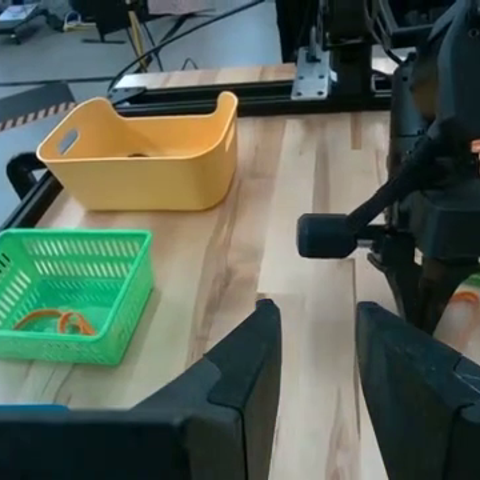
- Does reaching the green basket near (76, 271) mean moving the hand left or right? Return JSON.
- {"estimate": "left"}
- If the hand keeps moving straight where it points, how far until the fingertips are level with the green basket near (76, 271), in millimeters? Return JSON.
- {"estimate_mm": 280}
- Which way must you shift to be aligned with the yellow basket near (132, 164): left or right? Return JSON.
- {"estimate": "left"}
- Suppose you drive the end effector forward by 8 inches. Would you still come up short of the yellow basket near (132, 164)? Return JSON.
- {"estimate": true}
